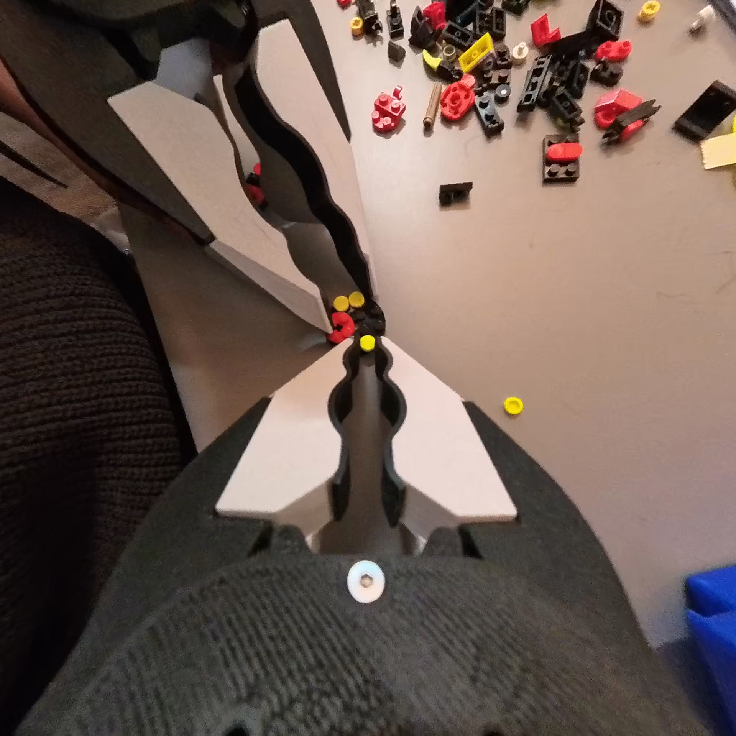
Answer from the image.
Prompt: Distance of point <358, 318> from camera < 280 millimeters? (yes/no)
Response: Yes.

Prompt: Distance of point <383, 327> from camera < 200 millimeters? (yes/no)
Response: Yes.

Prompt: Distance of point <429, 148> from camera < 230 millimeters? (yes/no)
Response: Yes.

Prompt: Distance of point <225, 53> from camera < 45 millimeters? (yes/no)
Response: No.

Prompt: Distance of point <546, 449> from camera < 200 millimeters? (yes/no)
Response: Yes.

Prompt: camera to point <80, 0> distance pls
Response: 74 millimeters.

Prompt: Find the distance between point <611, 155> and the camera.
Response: 156 millimeters.

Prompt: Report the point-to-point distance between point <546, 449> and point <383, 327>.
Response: 96 millimeters.

